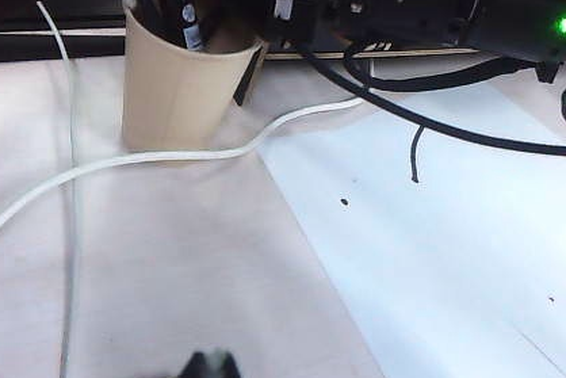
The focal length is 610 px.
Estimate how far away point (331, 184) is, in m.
0.393
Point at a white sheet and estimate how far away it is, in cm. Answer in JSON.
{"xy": [517, 294], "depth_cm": 37.3}
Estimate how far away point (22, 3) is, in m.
0.344
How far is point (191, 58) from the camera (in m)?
0.303
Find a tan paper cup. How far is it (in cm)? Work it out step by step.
Pixel: (178, 91)
Edges: (125, 80), (237, 84)
Apparent span = √((237 - 125)² + (84 - 80)²) = 112 px
Real span ≈ 6.2 cm
Depth = focal length · real span / apparent span = 610 · 6.2 / 112 = 33.8 cm
